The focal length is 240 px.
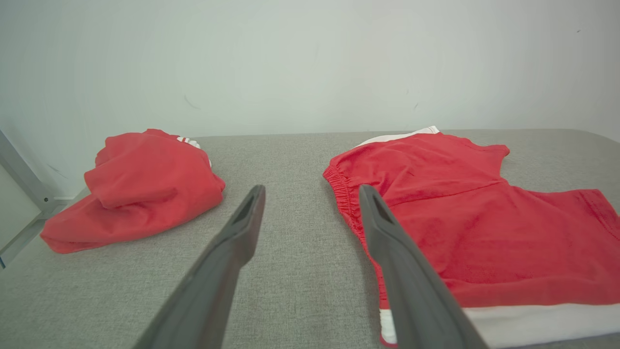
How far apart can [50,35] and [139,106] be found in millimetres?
211

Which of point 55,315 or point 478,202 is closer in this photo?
point 55,315

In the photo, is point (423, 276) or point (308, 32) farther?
point (308, 32)

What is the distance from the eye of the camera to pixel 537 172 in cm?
32.5

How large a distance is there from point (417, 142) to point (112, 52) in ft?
2.072

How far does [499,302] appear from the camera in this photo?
16.5 centimetres

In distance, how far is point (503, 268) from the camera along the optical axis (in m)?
0.202

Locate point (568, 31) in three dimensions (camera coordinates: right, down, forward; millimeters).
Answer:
(607, -321, 518)

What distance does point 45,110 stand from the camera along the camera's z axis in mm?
533

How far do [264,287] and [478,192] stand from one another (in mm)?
255

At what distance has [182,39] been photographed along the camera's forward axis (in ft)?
1.585

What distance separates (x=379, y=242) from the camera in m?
0.079

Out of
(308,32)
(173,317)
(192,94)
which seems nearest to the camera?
(173,317)

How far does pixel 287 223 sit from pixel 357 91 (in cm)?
42.0

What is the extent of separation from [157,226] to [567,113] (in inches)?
38.59

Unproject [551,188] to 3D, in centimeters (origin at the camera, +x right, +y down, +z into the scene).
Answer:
(30.9, 2.6, 29.4)

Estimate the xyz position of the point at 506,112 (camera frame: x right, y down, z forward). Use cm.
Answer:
(52.2, -14.7, 62.0)

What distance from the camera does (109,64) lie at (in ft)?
1.627

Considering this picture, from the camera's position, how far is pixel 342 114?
0.591 m

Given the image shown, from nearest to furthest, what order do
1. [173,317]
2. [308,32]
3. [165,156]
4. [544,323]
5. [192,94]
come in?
[173,317]
[544,323]
[165,156]
[308,32]
[192,94]

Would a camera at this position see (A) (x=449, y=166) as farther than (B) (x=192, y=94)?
No

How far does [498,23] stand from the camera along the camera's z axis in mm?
503

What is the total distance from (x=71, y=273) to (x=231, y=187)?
0.168m
